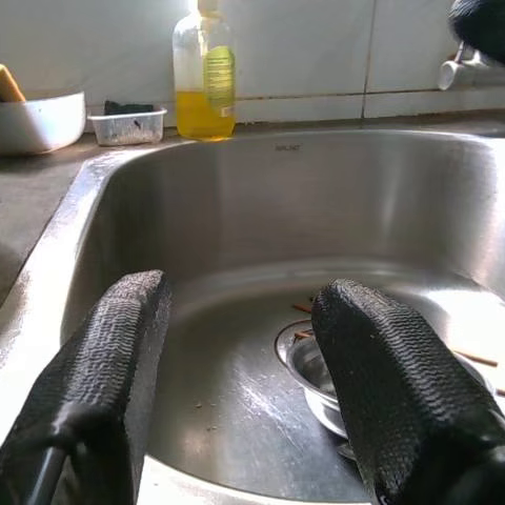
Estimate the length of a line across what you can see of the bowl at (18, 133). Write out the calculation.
Real size ≈ 5.0 cm
Edges: (17, 102), (20, 153)
Apparent size = √((20 − 17)² + (153 − 102)²) = 51 px
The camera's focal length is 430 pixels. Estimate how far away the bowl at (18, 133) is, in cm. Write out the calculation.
Depth = focal length × real size / apparent size = 430 × 5.0 / 51 = 42.2 cm
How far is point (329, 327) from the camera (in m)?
0.096
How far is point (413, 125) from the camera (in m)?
0.527
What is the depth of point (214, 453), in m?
0.339
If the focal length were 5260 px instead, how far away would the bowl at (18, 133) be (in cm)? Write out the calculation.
Depth = focal length × real size / apparent size = 5260 × 5.0 / 51 = 515.7 cm
